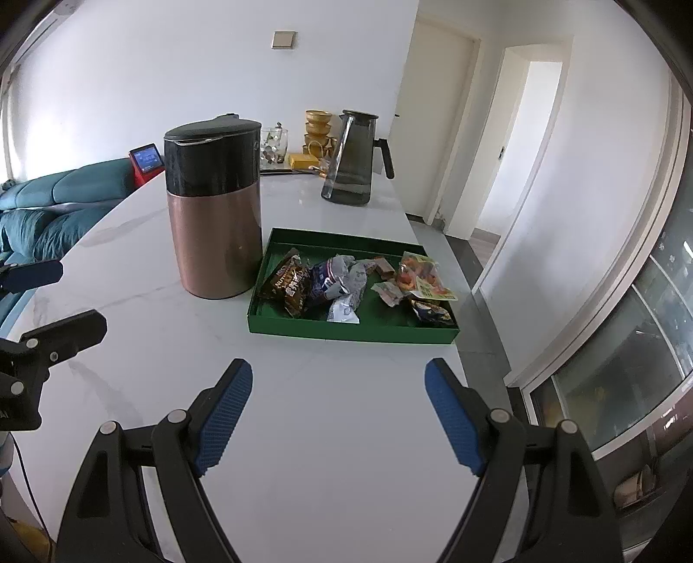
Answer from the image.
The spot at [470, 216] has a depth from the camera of 90 inches.
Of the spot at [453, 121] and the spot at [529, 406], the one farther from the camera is the spot at [453, 121].
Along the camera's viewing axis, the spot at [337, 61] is 29 inches out.
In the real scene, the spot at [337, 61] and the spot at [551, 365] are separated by 67 inches, point to point.
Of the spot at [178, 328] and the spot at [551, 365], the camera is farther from the spot at [551, 365].
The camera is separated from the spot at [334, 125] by 36 inches.
